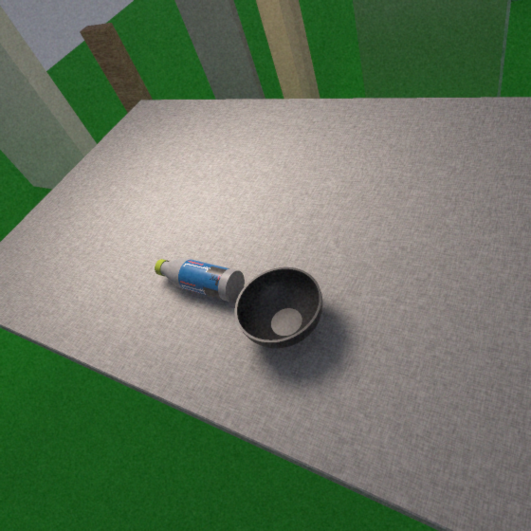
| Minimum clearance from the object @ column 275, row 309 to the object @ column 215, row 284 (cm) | 3.6 cm |
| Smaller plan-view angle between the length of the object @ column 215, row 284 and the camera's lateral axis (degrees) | 28 degrees |
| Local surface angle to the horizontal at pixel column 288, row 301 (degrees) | 31 degrees |
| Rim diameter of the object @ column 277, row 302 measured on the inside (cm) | 12.5 cm |
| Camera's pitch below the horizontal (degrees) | 47 degrees |
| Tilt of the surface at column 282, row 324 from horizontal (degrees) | 0 degrees |
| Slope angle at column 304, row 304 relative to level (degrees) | 34 degrees |
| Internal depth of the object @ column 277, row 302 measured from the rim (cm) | 5.4 cm |
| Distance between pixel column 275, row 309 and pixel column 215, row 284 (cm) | 10.5 cm |
